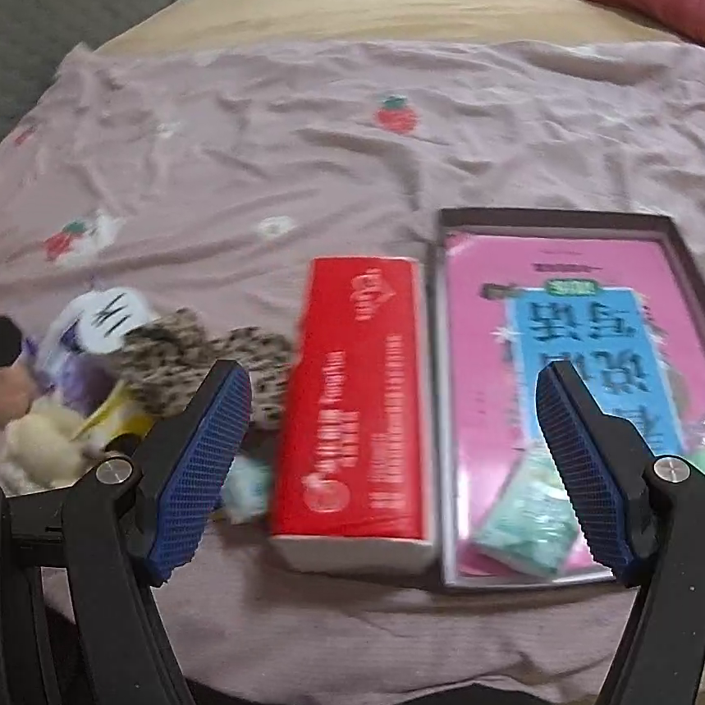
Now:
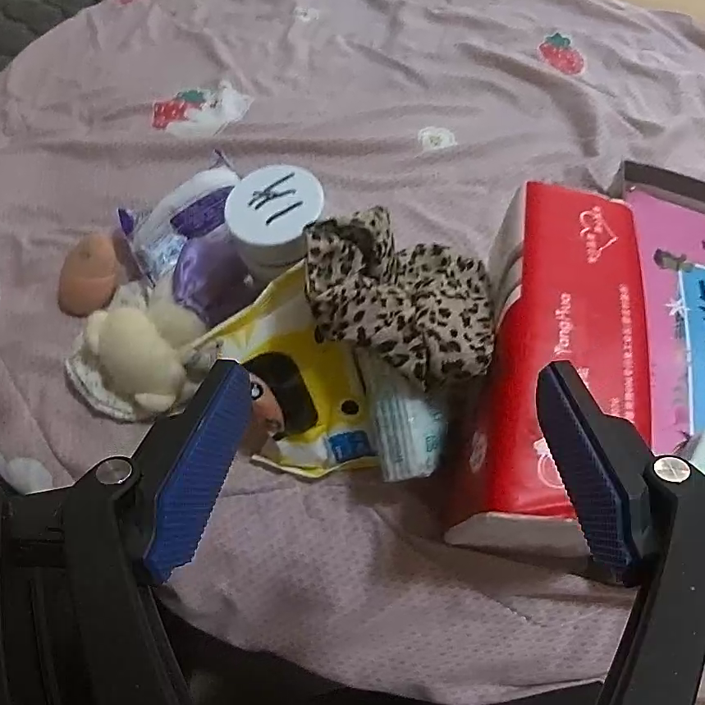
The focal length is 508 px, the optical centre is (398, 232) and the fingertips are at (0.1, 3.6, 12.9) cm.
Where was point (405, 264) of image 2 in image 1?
[220, 349]
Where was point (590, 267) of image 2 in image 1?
[364, 324]
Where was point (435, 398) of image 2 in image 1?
[256, 453]
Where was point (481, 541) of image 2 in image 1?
[314, 565]
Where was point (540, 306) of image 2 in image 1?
[315, 366]
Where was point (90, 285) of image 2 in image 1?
[10, 403]
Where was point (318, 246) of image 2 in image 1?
[132, 349]
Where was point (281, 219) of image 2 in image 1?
[116, 331]
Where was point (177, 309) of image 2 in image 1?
[67, 411]
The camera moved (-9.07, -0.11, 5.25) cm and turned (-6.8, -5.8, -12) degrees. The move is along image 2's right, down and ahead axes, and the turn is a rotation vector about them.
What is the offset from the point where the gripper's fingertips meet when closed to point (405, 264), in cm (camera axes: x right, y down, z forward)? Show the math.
Match in image 1: (220, 349)
Lens distortion: too large to triangulate
Depth by eye: about 25.5 cm
Right of the camera = (x - centre x) * depth / focal length = (405 - 398) * 25.5 / 508 = 0.4 cm
Down from the camera = (y - centre y) * depth / focal length = (264 - 232) * 25.5 / 508 = 1.6 cm
From the fingertips = (right, down, depth) - fingertips = (0.4, 1.6, 25.5) - (0.1, 3.6, 12.9) = (0.3, -2.0, 12.6) cm
Between the fingers? no
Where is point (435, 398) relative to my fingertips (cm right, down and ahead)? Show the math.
Match in image 1: (256, 453)
Lens distortion: too large to triangulate
Depth by eye: about 22.3 cm
Right of the camera: about 1.7 cm
Down from the camera: about 7.6 cm
From the fingertips = (right, down, depth) - fingertips = (1.7, 7.6, 22.3) - (0.1, 3.6, 12.9) = (1.6, 4.0, 9.4) cm
Between the fingers? no
